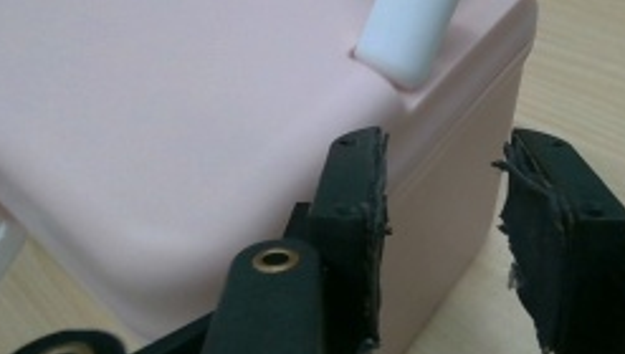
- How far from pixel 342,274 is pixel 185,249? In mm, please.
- 27 millimeters
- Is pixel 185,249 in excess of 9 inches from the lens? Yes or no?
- no
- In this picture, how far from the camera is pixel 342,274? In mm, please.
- 76 millimeters
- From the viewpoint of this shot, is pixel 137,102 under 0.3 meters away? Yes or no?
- yes
